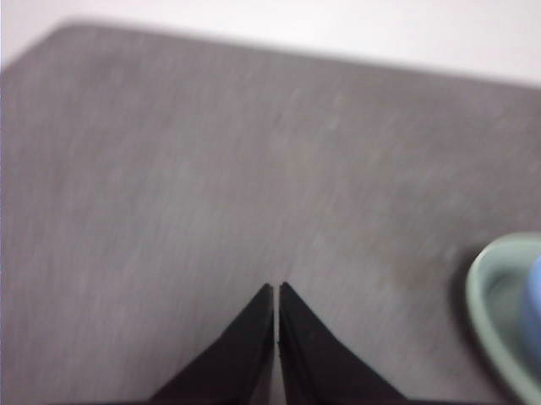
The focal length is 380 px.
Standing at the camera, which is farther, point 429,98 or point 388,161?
point 429,98

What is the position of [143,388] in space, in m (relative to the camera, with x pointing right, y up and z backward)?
(-0.075, -0.105, -0.217)

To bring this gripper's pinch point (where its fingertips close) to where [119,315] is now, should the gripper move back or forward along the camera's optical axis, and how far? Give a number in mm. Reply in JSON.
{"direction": "forward", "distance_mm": 125}

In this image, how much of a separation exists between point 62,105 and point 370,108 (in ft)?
1.272

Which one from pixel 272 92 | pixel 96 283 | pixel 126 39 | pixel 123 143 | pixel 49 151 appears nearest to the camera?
pixel 96 283

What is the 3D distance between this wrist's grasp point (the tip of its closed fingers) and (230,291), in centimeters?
15.9

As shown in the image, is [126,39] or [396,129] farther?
[126,39]

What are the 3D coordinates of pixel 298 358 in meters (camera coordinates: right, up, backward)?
(0.005, -0.033, -0.082)

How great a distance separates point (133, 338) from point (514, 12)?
30.64 inches

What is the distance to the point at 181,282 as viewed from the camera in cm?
27.5

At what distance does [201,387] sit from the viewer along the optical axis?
0.070 meters

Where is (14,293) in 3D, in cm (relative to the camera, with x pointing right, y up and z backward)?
(-16.9, -5.9, -24.9)

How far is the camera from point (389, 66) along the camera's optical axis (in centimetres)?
69.1

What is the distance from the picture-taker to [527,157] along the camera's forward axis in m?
0.507

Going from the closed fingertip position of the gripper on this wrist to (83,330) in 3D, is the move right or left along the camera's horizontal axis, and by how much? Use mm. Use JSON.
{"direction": "left", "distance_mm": 120}

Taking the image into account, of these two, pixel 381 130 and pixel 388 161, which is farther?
pixel 381 130

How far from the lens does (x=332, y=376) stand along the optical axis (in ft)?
0.238

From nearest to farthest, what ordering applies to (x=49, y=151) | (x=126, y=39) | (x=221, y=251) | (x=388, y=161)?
(x=221, y=251)
(x=49, y=151)
(x=388, y=161)
(x=126, y=39)

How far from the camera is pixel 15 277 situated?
258mm

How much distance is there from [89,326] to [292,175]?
0.229m

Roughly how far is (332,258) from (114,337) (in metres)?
0.169

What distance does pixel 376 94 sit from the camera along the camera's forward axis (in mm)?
582

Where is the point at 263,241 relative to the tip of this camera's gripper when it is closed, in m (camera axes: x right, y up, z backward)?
(-0.012, -0.002, -0.194)

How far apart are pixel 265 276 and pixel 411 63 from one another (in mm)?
592

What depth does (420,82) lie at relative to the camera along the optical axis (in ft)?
2.149

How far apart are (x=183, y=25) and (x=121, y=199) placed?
43.4 cm

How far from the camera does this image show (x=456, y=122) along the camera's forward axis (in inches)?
21.75
